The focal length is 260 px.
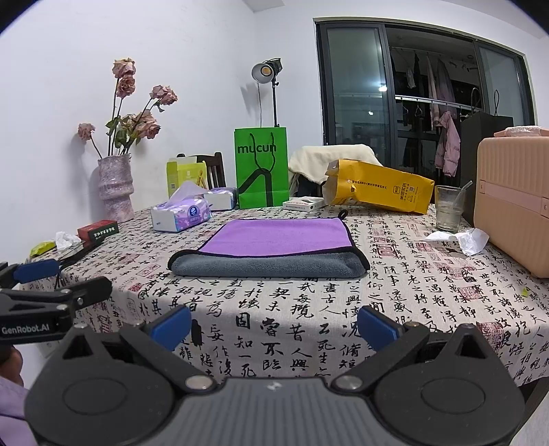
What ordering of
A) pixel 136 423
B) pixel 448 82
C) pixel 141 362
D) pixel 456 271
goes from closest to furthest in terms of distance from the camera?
pixel 136 423
pixel 141 362
pixel 456 271
pixel 448 82

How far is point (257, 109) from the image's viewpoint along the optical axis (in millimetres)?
1943

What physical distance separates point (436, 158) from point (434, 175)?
0.33m

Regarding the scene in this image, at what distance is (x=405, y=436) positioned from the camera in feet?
0.11

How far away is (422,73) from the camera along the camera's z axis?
245.1cm

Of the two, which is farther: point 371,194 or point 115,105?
point 115,105

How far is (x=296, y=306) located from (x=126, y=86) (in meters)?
0.76

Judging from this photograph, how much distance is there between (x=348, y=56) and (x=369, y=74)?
0.26 meters

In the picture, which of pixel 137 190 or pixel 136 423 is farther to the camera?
pixel 137 190

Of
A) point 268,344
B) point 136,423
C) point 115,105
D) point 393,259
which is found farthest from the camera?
point 115,105

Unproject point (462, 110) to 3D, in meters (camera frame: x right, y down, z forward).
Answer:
(2.344, -1.708, 2.233)

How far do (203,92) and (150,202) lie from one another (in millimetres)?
811

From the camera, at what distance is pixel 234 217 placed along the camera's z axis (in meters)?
0.72

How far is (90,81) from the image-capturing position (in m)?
0.60

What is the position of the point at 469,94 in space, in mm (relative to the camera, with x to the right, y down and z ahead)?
(2876, -2262, 2462)

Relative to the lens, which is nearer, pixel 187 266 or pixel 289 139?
pixel 187 266

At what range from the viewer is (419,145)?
2.91m

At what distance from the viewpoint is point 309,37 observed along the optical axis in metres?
1.75

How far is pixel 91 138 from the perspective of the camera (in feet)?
2.09

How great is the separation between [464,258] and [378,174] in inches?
14.01

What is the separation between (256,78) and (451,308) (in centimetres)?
203.9

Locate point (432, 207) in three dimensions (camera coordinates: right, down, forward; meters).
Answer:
(0.556, -0.140, 0.783)

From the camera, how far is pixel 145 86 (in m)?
0.89
